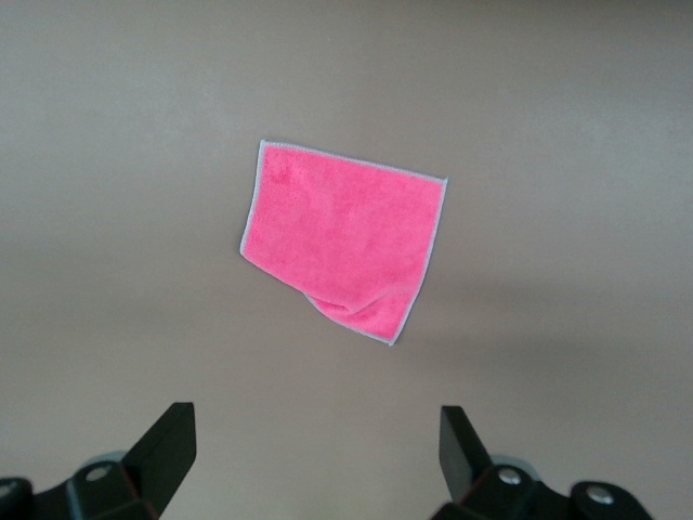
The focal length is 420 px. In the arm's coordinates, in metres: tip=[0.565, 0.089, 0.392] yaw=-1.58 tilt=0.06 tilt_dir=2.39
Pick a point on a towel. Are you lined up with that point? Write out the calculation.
Towel: at (342, 228)
Spot straight below the gripper: (349, 259)
Error right in the picture ≈ -0.008 m
Error up in the picture ≈ 0.042 m
Picture right, in the arm's axes = (cos(yaw), sin(yaw)) = (cos(-1.58), sin(-1.58)) = (-0.009, -1.000)
Picture up, in the arm's axes = (-sin(yaw), cos(yaw)) = (1.000, -0.009)
Move = error right × picture right + error up × picture up = -0.008 × (-0.009, -1.000) + 0.042 × (1.000, -0.009) = (0.042, 0.008) m
New position = tip + move = (0.565, 0.089) + (0.042, 0.008) = (0.607, 0.097) m
Length of the move = √(0.042² + 0.008²) = 0.043 m
Lined up (within 0.02 m)? 0.043 ≥ 0.02, so no
